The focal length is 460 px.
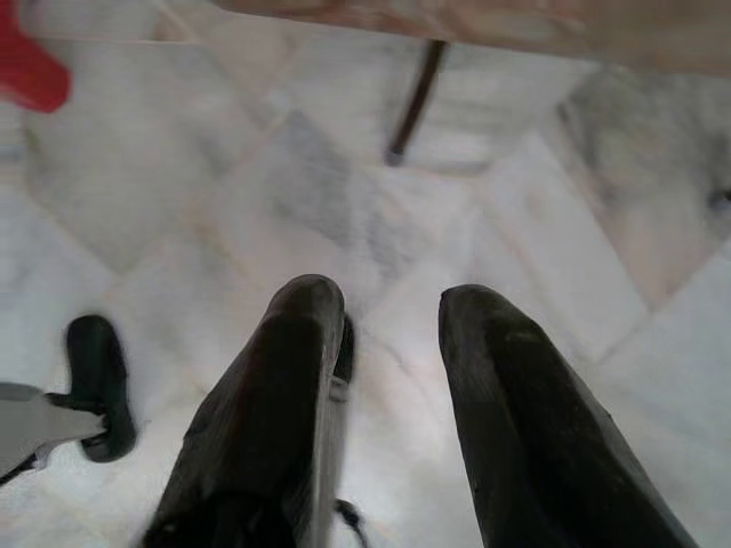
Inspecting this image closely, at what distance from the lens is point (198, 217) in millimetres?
636

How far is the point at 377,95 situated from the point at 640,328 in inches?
19.82

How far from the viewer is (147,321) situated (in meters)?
0.638

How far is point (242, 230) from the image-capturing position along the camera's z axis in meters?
0.640

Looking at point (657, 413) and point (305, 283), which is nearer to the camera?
point (305, 283)

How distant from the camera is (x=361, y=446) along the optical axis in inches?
25.64

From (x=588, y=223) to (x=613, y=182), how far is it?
7.0 centimetres

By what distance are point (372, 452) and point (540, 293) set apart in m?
0.328

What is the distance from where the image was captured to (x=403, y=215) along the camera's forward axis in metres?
0.648

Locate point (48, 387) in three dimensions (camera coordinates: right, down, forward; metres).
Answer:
(-0.432, 0.159, 0.635)

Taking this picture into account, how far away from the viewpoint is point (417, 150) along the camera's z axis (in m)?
0.646

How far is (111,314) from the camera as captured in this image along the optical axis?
0.636 m

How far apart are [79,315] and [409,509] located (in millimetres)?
533

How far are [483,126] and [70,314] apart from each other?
0.630 metres

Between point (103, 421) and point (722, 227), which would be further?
point (722, 227)

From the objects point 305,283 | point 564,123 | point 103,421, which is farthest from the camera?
point 564,123

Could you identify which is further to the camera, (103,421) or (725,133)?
(725,133)

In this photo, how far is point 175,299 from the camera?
0.638m

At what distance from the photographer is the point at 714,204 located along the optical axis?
0.667 meters

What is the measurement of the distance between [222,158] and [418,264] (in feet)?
1.013

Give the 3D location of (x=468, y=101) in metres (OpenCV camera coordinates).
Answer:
(0.148, -0.240, 0.649)

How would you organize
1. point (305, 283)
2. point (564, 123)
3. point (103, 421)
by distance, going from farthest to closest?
point (564, 123) → point (103, 421) → point (305, 283)

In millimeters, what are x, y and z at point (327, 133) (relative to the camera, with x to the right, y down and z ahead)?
(-50, -192, 640)
